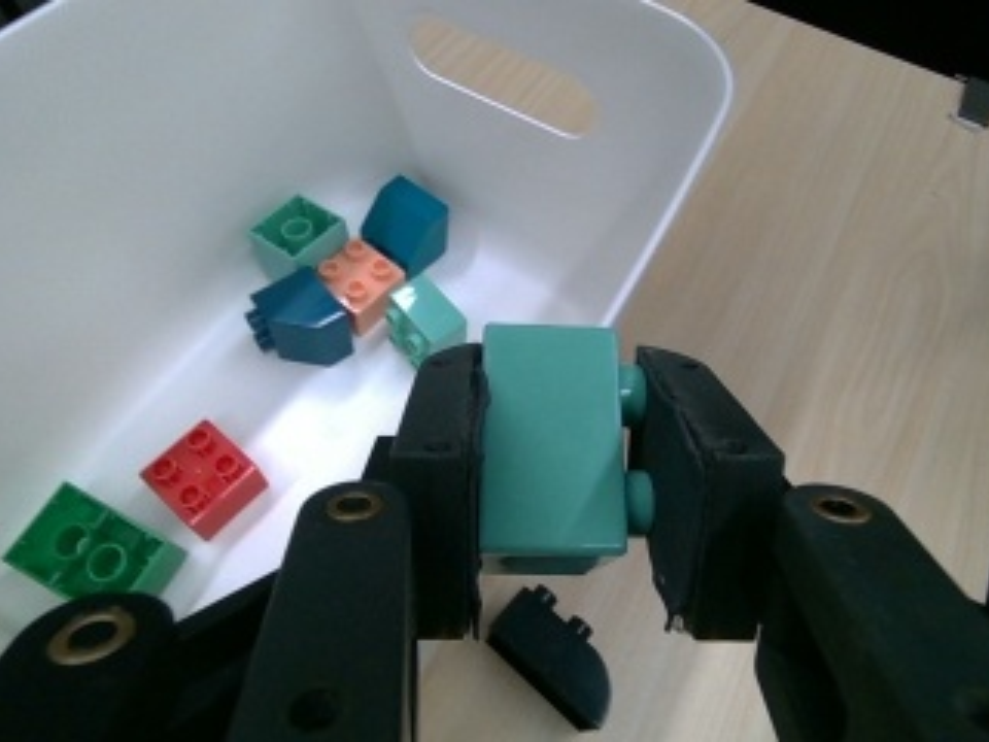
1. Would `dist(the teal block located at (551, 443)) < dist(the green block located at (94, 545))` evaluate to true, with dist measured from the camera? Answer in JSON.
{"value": "yes"}
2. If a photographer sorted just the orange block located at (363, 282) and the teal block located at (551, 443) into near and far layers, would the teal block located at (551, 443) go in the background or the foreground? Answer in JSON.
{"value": "the foreground"}
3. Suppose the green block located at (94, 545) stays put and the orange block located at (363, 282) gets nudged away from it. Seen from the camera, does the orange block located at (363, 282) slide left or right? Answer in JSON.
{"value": "right"}
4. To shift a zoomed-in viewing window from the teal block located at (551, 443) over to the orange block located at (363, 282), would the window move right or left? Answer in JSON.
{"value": "left"}
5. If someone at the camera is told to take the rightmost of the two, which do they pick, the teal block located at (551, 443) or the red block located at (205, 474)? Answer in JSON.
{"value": "the teal block"}
